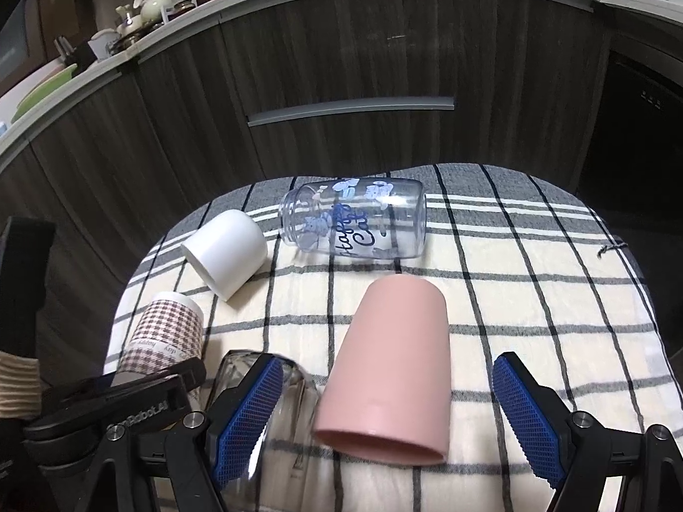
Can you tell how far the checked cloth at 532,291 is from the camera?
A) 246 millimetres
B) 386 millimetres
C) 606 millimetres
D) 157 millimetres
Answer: A
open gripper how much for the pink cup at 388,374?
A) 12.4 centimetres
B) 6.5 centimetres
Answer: B
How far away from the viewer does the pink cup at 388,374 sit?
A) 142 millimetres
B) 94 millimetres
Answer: A
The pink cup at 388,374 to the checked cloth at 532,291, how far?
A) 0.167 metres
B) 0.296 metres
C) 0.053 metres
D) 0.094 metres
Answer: A
